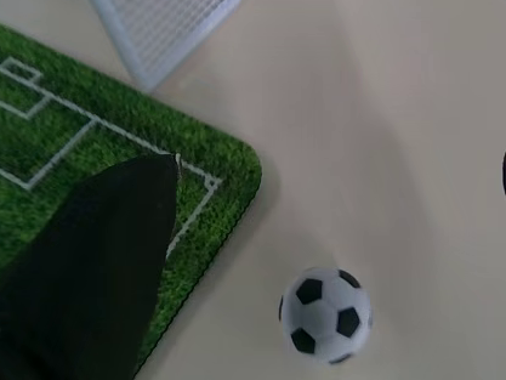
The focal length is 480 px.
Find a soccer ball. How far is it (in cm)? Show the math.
Position in the image: (324, 312)
Endpoints: (295, 283), (361, 349)
Apparent span = sqrt((361 - 295)**2 + (349 - 283)**2) = 93 px
Actual span ~ 2.3 cm
Depth = focal length * actual span / apparent span = 480 * 2.3 / 93 = 11.9 cm
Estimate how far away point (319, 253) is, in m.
0.149
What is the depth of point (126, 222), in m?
0.075
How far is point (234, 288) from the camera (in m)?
0.143
